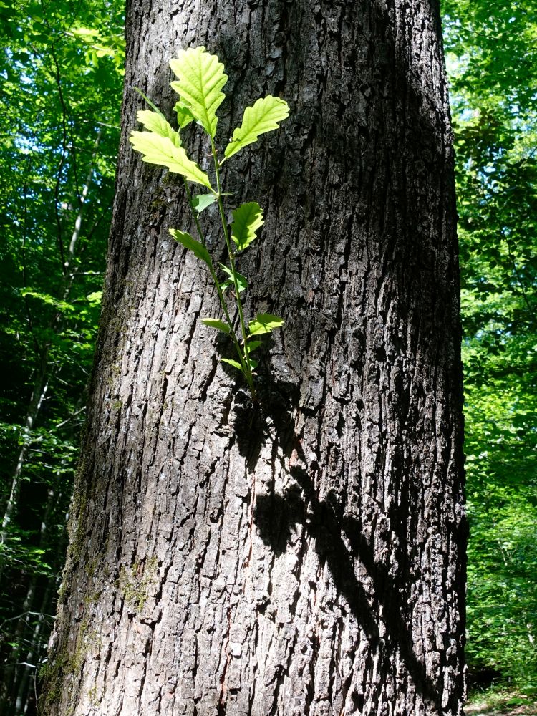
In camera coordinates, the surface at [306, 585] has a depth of 84.6 cm.
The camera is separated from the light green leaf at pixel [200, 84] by 75.3 cm.
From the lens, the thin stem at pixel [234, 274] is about 84.0 cm away.
